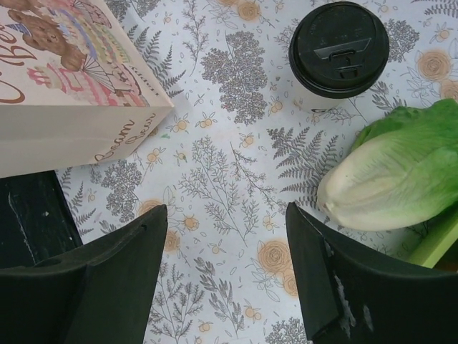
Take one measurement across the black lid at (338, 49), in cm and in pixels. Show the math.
Real span ≈ 8.8 cm
Opposite edges: (299, 23), (378, 76)
Span in pixels = √((378 - 299)² + (76 - 23)²) = 95 px
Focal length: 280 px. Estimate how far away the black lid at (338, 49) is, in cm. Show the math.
Distance from the camera = focal length × real span / span in pixels = 280 × 8.8 / 95 = 25.9 cm
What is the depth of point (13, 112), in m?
0.194
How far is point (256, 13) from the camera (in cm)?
38.5
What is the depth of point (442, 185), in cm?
26.0
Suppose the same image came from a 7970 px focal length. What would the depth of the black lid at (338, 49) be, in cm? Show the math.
Distance from the camera = focal length × real span / span in pixels = 7970 × 8.8 / 95 = 738.3 cm
